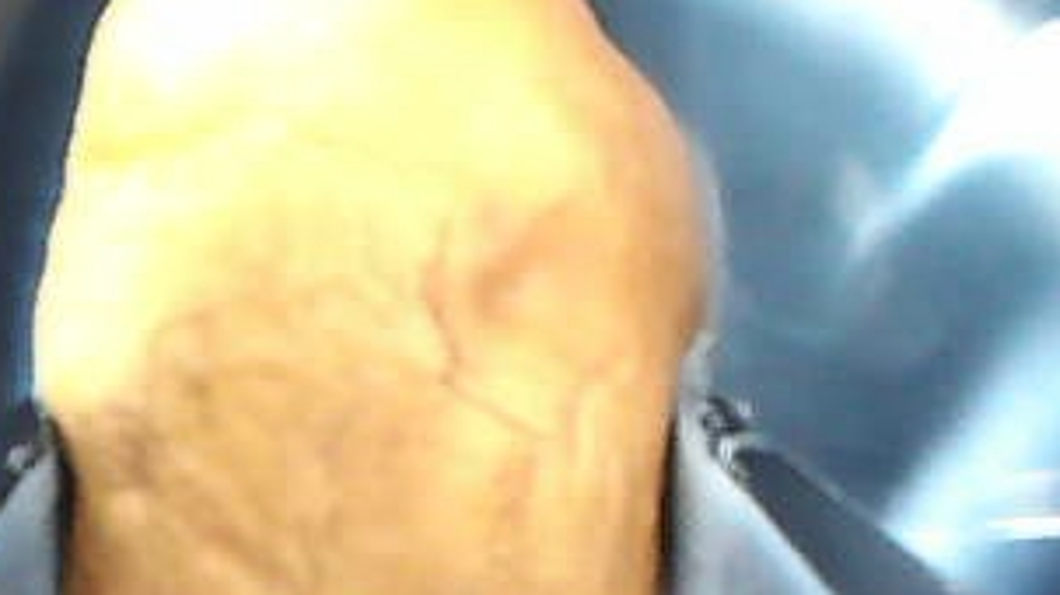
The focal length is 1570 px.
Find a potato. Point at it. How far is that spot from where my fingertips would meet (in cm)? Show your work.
Where the fingertips would meet: at (369, 432), depth ≈ 13.4 cm
Potato: at (369, 292), depth ≈ 11.1 cm
Ahead = object depth − fingertip depth = 11.1 − 13.4 = -2.3 cm
Right of the fingertips ≈ 0.0 cm
Down from the fingertips ≈ -1.4 cm
Straight-line distance = √(ahead² + right² + down²) = √((-2.3)² + 0.0² + (-1.4)²) = 2.7 cm
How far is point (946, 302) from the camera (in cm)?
20.1
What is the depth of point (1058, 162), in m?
0.197
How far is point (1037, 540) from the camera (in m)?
0.195
